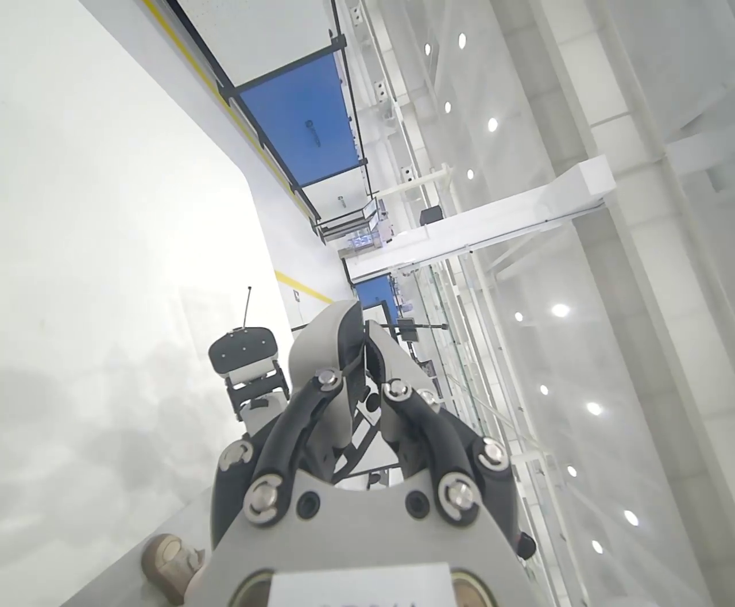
Between the point at (149, 45) and the point at (256, 68), the one lying at greater depth is the point at (256, 68).
Given the point at (592, 494) and the point at (538, 83), the farther one from the lens is the point at (592, 494).
The depth of the point at (151, 266) is 0.29 m.
The camera is separated from the point at (547, 312) by 3.10 m.
The range from the camera to the point at (606, 70) is 1.73 m.
